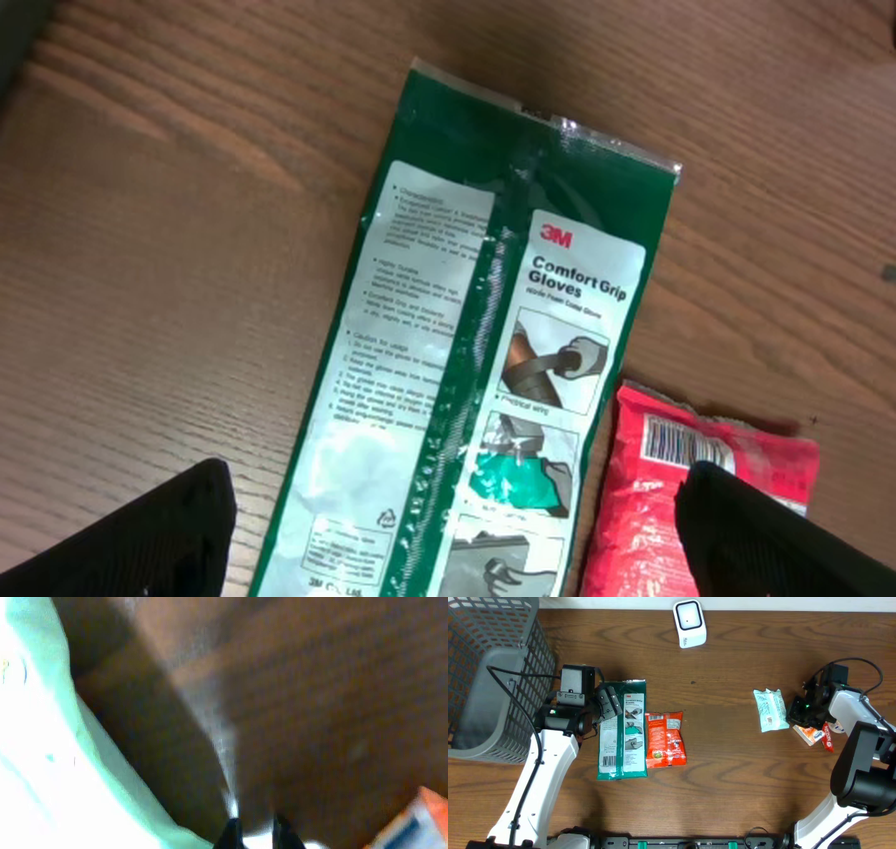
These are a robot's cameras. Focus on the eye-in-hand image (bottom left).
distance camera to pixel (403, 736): 7.5cm.
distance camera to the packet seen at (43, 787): 9.5cm.
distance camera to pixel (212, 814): 10.0cm.
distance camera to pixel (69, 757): 8.8cm.
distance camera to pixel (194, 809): 10.1cm.
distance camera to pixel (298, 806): 9.0cm.
